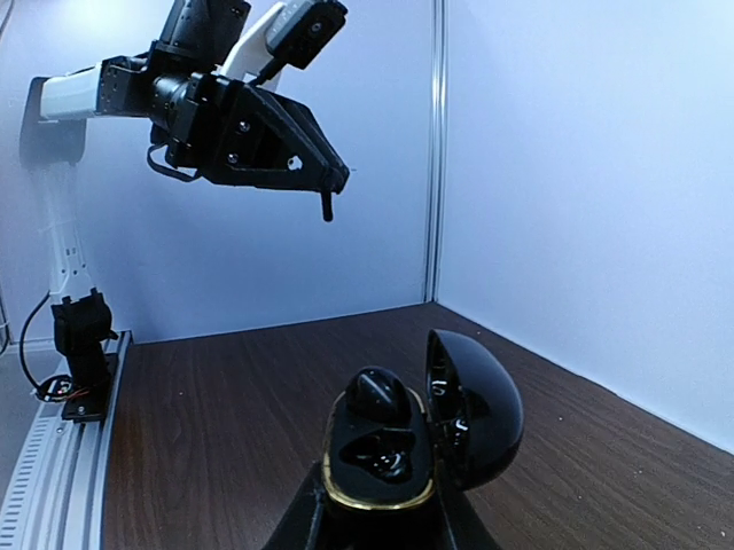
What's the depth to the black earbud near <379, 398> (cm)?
8.5 cm
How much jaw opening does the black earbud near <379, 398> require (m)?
0.015 m
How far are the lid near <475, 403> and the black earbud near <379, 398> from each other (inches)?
0.9 in
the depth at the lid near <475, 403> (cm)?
7.6 cm
